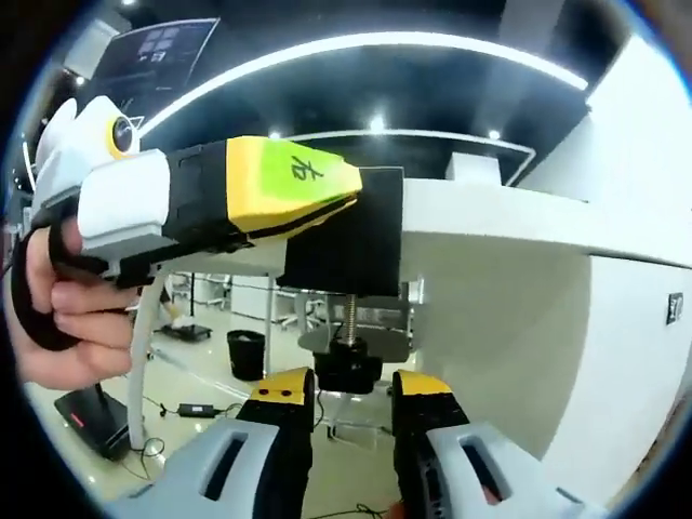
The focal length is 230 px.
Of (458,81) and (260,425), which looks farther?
(458,81)

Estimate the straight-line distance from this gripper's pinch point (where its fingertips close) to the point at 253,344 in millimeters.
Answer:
1310

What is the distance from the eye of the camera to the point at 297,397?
0.077 metres

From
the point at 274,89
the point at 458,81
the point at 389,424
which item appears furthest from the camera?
the point at 274,89

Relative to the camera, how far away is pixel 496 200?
8.2 cm

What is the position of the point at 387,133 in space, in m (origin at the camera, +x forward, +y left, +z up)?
(2.829, -0.432, 1.778)

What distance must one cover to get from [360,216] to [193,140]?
15.287 feet

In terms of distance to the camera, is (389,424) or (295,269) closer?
(295,269)

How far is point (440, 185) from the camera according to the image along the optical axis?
0.288 feet

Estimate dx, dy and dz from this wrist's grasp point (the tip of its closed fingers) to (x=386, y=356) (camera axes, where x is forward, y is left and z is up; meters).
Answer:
(0.740, -0.110, -0.334)

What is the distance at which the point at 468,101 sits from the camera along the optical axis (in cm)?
209.8

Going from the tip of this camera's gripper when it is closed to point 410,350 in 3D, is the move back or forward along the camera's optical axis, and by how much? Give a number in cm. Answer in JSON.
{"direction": "forward", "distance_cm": 80.1}

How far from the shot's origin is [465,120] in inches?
97.13

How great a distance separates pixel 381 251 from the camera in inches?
3.44

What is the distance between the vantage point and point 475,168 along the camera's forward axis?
279.5cm

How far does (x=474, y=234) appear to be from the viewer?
0.276 ft

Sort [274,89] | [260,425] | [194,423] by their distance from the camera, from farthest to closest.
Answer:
[274,89]
[194,423]
[260,425]

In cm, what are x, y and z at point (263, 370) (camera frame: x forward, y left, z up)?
(125.1, 59.6, -70.2)

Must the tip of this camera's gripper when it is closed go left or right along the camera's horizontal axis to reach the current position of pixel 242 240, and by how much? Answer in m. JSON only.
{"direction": "left", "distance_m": 0.053}

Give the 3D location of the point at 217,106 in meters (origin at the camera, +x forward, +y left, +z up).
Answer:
(2.309, 2.032, 2.255)

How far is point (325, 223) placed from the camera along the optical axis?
0.092 metres

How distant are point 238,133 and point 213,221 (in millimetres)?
4131

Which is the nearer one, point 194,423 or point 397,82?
point 194,423

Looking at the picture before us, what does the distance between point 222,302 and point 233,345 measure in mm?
2332

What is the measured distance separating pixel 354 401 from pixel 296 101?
3.336 meters

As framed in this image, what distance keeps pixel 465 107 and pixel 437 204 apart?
321.3 centimetres

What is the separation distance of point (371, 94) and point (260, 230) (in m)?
3.077
